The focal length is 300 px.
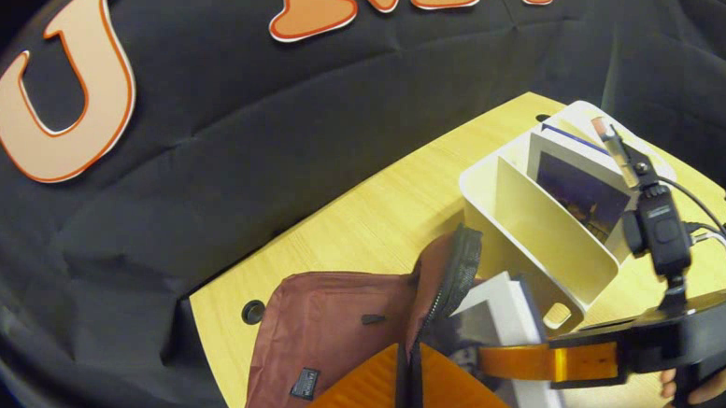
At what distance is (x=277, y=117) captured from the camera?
0.382m

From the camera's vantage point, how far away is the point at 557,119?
0.380 meters

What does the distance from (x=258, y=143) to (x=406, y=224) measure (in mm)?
295

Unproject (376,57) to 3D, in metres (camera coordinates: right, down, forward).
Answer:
(0.013, -0.250, 0.399)

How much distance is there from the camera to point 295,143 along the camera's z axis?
0.431 metres

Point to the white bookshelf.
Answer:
[540,232]

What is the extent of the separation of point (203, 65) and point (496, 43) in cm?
55.6

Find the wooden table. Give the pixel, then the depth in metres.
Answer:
(363, 232), 0.534 metres

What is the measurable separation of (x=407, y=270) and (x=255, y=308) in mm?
279

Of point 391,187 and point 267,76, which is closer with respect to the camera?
point 267,76

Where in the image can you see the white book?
[511, 316]

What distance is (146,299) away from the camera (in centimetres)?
42.9

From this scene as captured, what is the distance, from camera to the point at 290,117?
1.292 ft

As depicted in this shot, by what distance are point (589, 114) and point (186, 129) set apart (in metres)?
0.597

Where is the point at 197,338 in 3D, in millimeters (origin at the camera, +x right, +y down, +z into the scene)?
(-350, 297, 486)

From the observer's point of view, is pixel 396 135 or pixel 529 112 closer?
pixel 396 135

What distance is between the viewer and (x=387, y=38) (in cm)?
38.1

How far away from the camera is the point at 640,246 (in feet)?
0.436

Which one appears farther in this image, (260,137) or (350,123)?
(350,123)

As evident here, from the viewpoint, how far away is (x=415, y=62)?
44.3 centimetres
